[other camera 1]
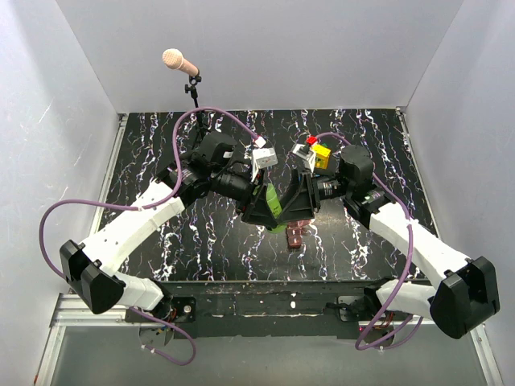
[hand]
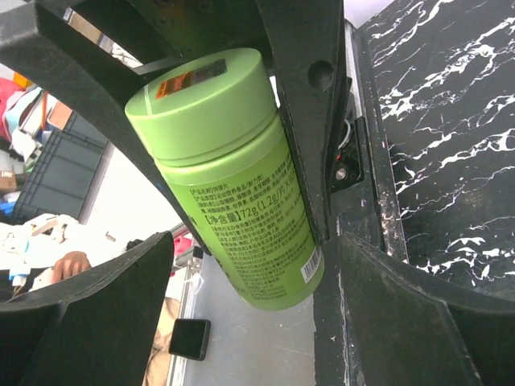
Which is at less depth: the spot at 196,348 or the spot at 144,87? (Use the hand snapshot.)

the spot at 144,87

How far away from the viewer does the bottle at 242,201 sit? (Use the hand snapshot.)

~11 cm

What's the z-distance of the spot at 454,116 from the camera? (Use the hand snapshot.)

~40 cm

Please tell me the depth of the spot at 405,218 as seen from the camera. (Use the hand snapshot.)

~41 cm

